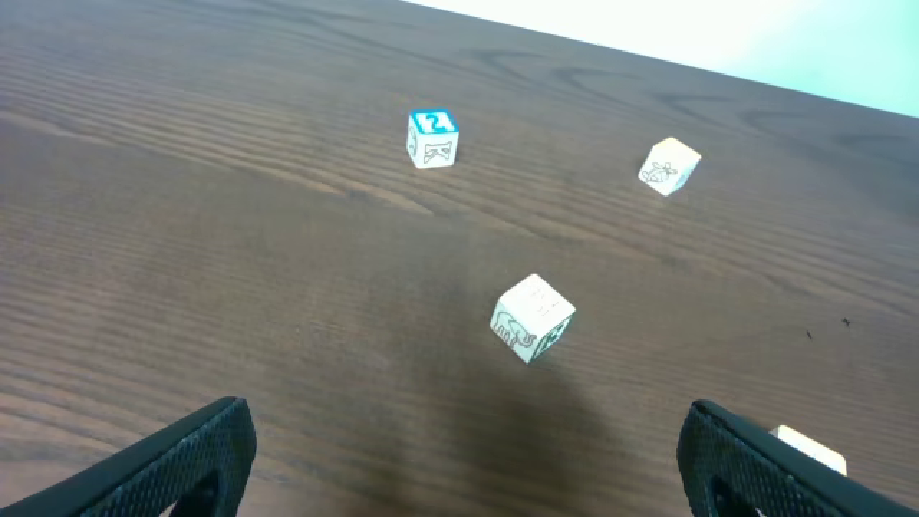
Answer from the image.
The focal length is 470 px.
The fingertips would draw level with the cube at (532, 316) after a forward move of 127 millimetres.
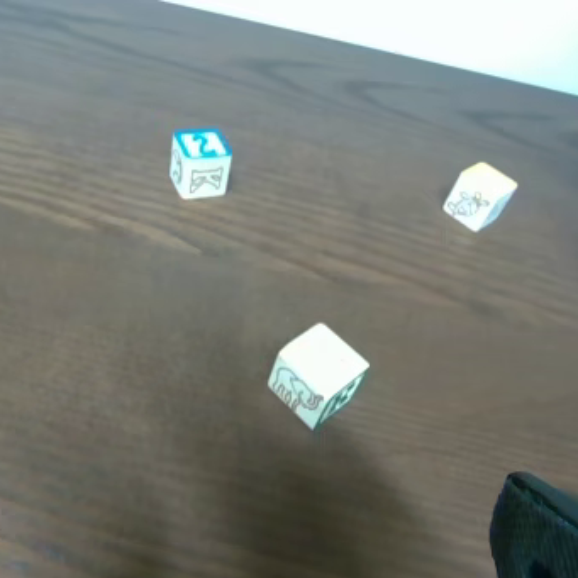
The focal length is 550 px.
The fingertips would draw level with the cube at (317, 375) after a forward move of 127 millimetres.
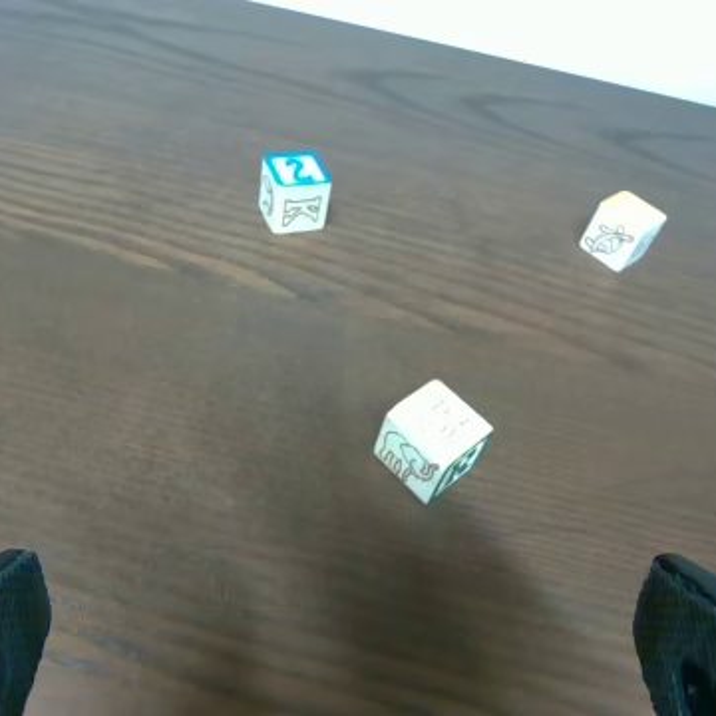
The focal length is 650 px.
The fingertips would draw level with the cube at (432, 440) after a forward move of 127 millimetres.
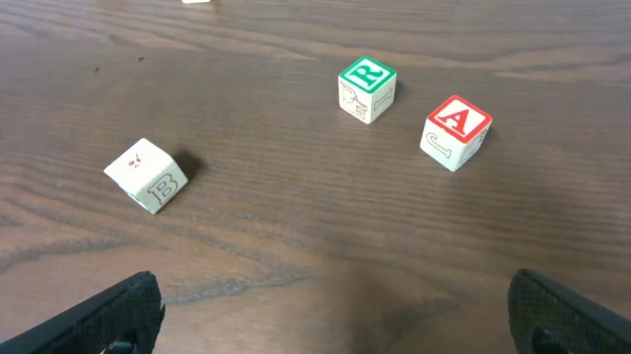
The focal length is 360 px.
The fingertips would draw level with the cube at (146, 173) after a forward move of 119 millimetres.
